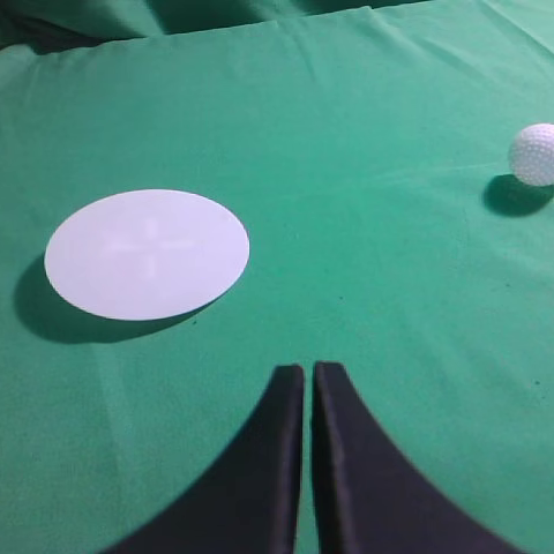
In the plane perpendicular to the gripper's axis, the tool must move to align with the ball at pixel 543,154 by 0.15 metres right and 0.01 metres up.
The flat white round plate at pixel 146,252 lies roughly 0.24 metres from the fingertips.
The along-axis distance from the fingertips to the ball at pixel 543,154 works out to 0.25 metres.
